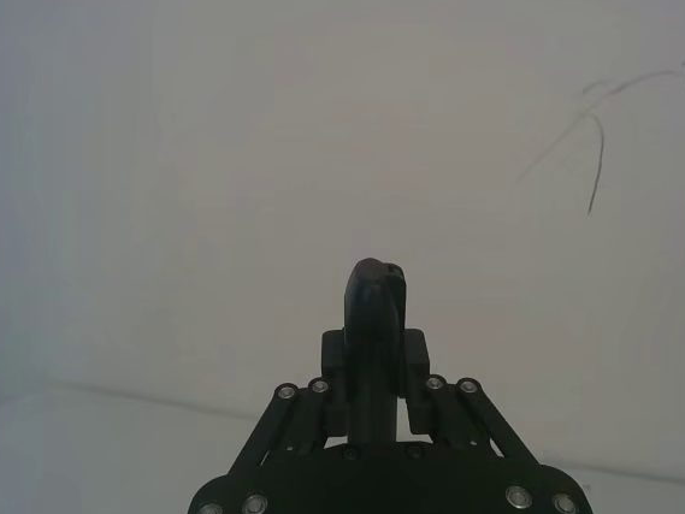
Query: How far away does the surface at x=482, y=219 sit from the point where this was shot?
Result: 554 mm.
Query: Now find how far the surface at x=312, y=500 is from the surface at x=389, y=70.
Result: 512 mm.
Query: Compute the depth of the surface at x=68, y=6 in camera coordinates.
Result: 625 mm.
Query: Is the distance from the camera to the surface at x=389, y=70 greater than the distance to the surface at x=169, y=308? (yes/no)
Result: No.
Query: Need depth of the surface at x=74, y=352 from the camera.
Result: 793 mm.
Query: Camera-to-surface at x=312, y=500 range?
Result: 101 mm.
